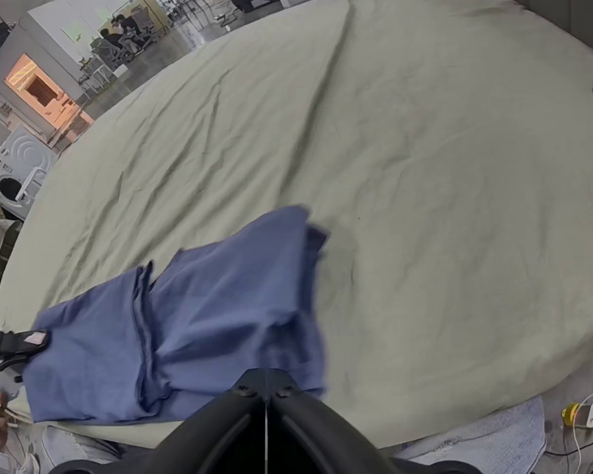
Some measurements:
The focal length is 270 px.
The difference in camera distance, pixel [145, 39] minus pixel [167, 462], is 176.7in.
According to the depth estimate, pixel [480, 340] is 6.3in from the camera.
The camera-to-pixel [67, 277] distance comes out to 14.5in.
